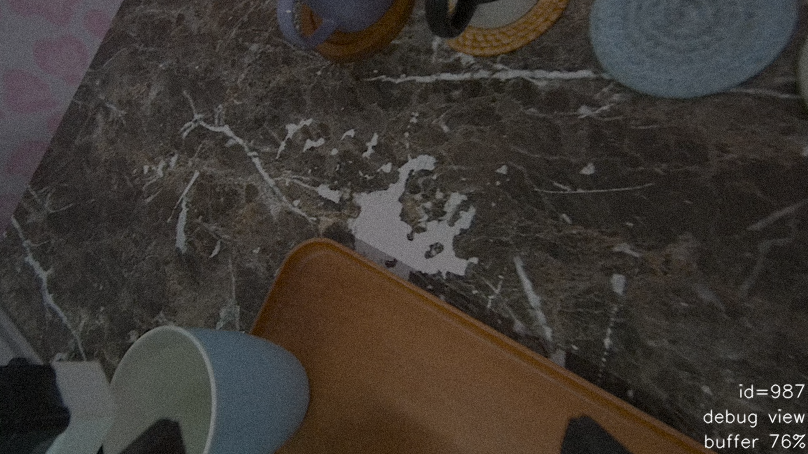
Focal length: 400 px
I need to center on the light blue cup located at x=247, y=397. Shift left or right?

left

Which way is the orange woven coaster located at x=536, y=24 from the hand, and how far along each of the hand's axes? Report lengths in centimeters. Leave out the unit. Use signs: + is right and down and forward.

12.5, -7.1, 25.1

